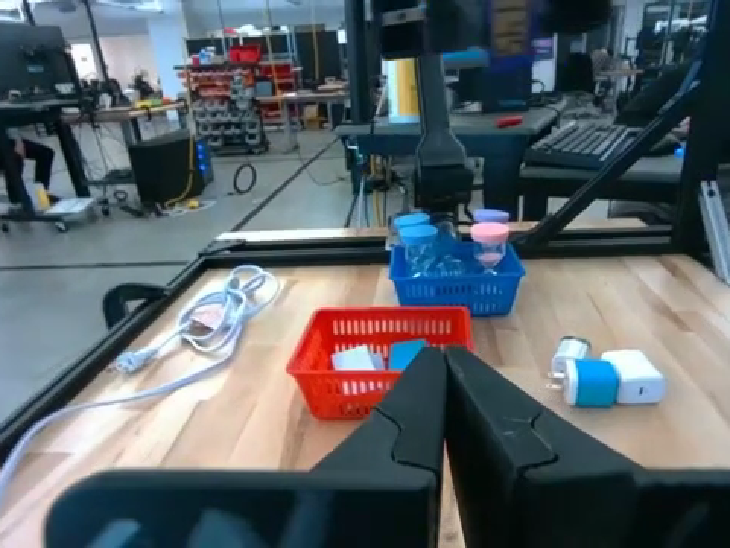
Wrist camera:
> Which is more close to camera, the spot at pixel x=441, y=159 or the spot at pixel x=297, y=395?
The spot at pixel x=297, y=395 sits closer.
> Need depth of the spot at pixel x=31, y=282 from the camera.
Maybe 303 centimeters.
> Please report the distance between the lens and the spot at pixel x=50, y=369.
Maybe 213 centimeters.
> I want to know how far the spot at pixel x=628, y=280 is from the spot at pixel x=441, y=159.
About 29 centimeters.
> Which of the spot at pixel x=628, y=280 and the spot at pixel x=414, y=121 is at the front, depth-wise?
The nearer one is the spot at pixel x=628, y=280.
